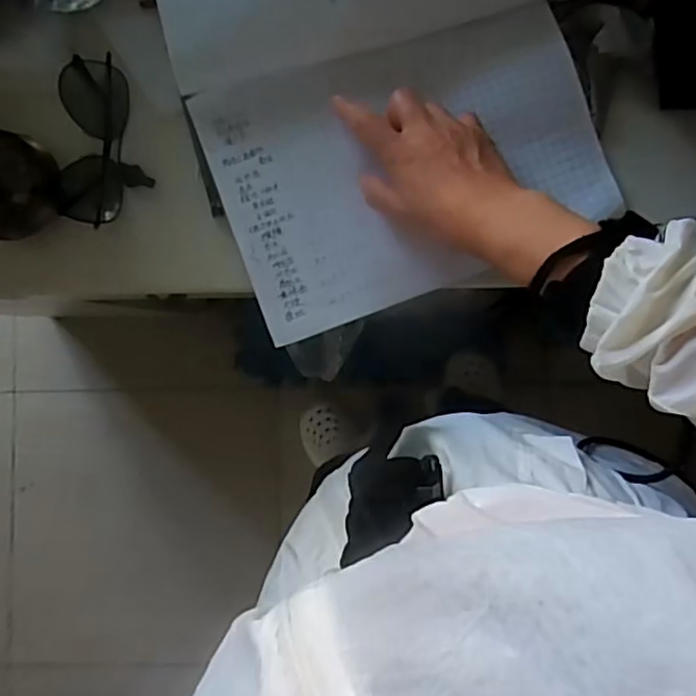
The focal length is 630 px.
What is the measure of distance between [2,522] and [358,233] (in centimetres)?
138.1

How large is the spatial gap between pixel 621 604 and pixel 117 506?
5.482 feet

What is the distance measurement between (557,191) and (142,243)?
1.119ft

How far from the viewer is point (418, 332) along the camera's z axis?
133.7 centimetres

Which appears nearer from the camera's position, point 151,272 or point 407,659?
point 407,659

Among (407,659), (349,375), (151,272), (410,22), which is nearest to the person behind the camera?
(407,659)

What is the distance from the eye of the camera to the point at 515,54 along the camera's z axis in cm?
47.6

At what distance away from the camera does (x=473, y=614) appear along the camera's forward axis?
0.650 feet

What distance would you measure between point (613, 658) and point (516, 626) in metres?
0.03

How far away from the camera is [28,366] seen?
4.902ft

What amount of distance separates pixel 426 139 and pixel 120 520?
1519 mm

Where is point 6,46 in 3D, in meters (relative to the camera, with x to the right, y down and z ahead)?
(-0.282, -0.250, 0.516)

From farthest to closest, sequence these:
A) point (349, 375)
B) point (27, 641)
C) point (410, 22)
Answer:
point (27, 641) → point (349, 375) → point (410, 22)

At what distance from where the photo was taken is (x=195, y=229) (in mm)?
520

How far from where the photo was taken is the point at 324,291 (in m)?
0.49

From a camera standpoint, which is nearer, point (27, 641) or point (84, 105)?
point (84, 105)

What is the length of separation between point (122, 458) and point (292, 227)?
4.385ft

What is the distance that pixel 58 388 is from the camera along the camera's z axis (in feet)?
5.04

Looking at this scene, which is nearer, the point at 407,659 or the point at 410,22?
the point at 407,659

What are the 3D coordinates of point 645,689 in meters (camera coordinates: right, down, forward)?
(0.074, 0.084, 0.161)

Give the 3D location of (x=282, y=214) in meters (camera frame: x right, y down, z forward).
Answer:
(-0.052, -0.106, 0.497)

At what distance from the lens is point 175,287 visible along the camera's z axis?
53.1 cm

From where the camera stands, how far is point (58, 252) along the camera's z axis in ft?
1.74
